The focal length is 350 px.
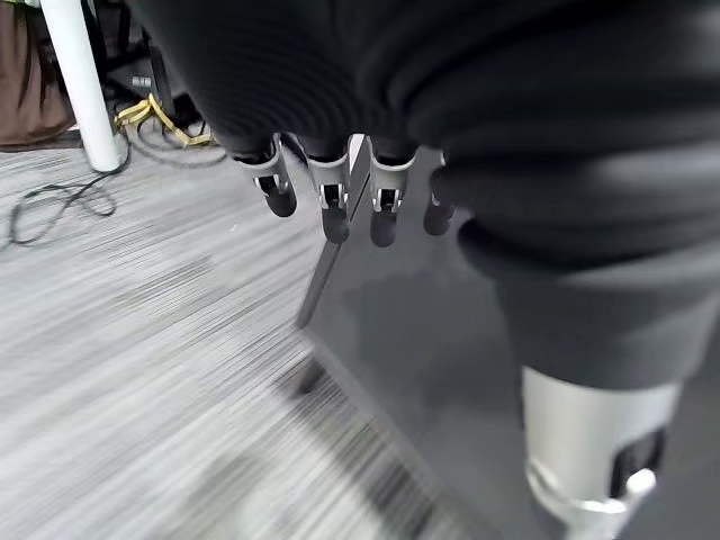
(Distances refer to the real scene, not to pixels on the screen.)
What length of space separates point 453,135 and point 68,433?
0.688 m

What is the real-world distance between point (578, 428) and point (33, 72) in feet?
3.434

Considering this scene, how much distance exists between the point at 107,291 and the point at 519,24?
31.01 inches

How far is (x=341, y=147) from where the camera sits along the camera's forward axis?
12.7cm

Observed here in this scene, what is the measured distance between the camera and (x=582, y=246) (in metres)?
0.062

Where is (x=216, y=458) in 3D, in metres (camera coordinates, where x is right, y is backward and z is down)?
(-0.237, -0.557, 0.261)

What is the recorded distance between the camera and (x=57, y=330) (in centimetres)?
58.9

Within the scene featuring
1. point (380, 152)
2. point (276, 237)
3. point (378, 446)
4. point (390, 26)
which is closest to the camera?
point (390, 26)

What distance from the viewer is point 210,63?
6.3 centimetres

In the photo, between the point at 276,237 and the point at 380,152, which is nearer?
the point at 380,152

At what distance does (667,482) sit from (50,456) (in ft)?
2.371

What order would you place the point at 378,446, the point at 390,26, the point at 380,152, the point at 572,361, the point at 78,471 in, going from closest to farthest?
the point at 390,26
the point at 572,361
the point at 380,152
the point at 78,471
the point at 378,446

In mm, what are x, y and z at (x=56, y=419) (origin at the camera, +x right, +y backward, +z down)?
(-463, -524, 188)

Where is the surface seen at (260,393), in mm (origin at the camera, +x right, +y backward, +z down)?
(-192, -634, 181)

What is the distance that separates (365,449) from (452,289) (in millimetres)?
444

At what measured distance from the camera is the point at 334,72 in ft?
0.200

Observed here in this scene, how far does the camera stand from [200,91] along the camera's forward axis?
0.233 ft

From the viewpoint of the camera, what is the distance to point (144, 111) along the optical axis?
0.873m

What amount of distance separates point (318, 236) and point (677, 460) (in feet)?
2.568

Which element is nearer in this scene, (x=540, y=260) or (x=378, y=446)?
(x=540, y=260)

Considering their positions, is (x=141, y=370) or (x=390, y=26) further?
(x=141, y=370)

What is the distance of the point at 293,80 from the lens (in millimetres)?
64

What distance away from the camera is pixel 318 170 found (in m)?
0.142
